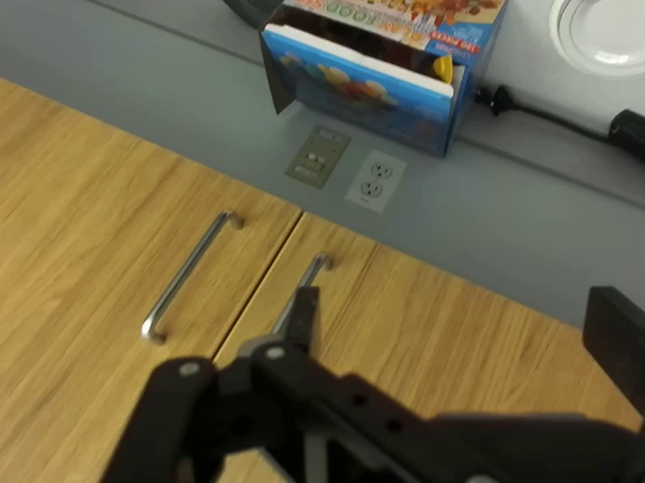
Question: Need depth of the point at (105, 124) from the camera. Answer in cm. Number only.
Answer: 43.5

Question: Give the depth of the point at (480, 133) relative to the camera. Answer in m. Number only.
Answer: 0.832

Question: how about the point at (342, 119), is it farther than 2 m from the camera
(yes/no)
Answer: No

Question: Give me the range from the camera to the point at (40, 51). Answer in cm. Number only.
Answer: 103.0

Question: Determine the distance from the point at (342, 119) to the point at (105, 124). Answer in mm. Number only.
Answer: 501

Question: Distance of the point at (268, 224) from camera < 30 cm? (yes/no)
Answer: No

